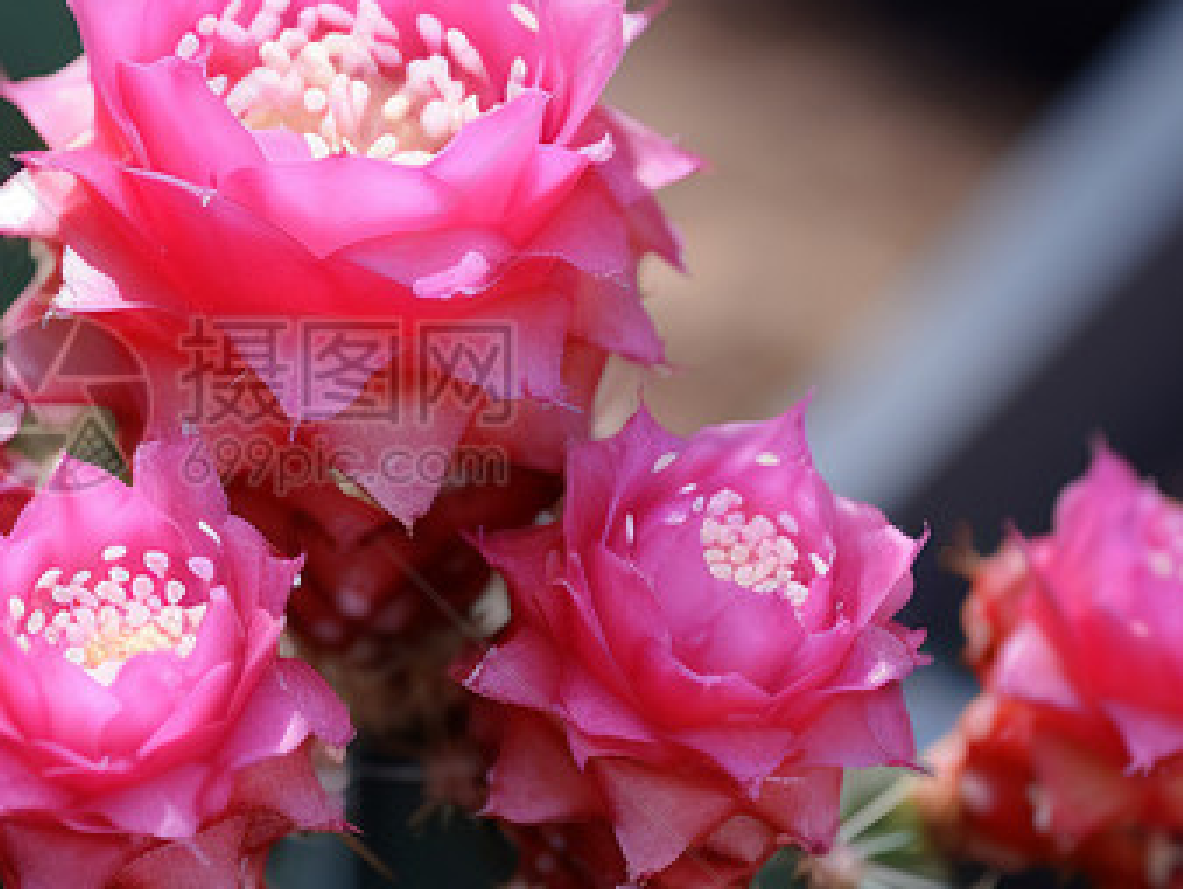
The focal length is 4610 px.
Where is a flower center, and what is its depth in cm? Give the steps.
Position in the image: (351, 75)
Edge pixels: (183, 54), (523, 92)
Apparent size = √((523 − 183)² + (92 − 54)²) = 342 px
Real size ≈ 2.2 cm
Depth = focal length × real size ÷ apparent size = 4610 × 2.2 ÷ 342 = 29.7 cm
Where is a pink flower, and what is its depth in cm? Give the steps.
Position in the image: (341, 180)
Edge pixels: (82, 40), (656, 341)
Apparent size = √((656 − 82)² + (341 − 40)²) = 648 px
Real size ≈ 4.0 cm
Depth = focal length × real size ÷ apparent size = 4610 × 4.0 ÷ 648 = 28.5 cm
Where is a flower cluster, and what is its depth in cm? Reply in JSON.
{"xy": [327, 474], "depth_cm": 29.5}
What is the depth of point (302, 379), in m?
0.28
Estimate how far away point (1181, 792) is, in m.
0.31
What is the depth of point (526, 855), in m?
0.30
